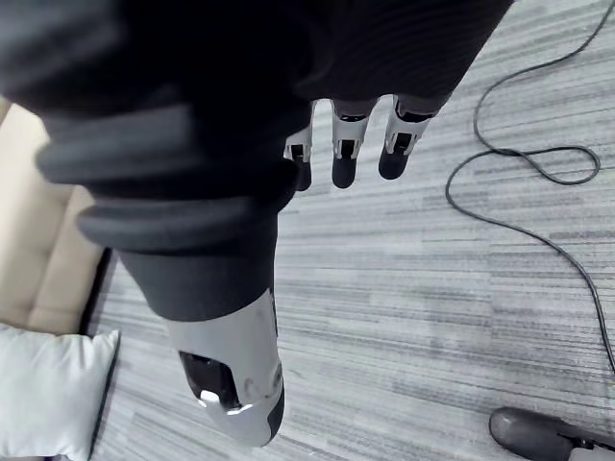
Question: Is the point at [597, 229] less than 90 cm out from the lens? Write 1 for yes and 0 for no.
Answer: 1

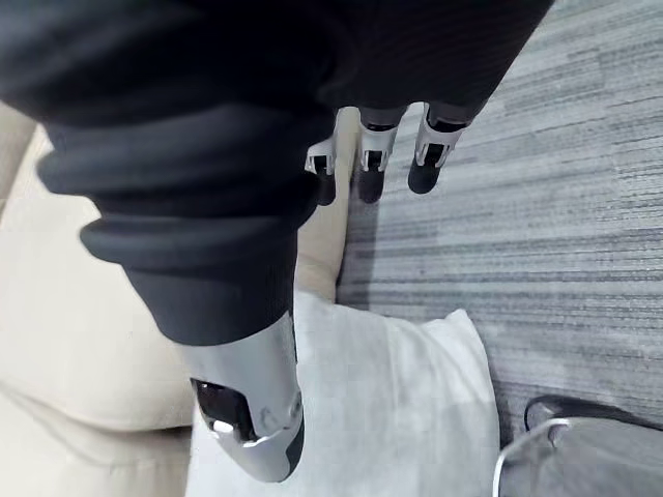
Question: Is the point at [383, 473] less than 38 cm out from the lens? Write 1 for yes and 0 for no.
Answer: 1

